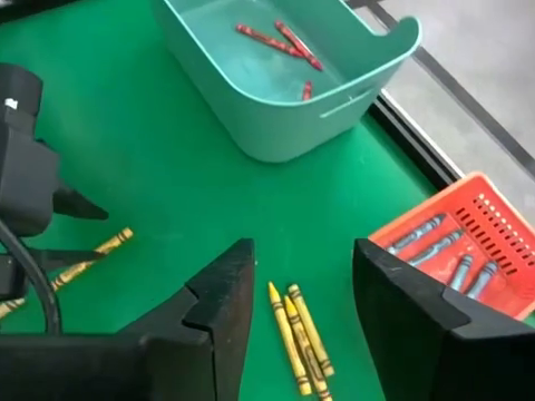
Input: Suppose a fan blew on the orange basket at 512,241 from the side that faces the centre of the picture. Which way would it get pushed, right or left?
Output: right
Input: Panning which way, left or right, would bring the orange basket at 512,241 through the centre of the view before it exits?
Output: right
